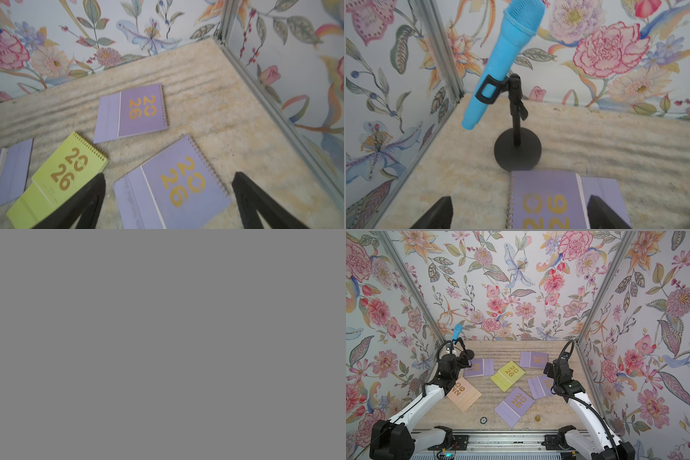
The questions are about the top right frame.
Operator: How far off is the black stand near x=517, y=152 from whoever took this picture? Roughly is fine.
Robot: Around 38 centimetres.
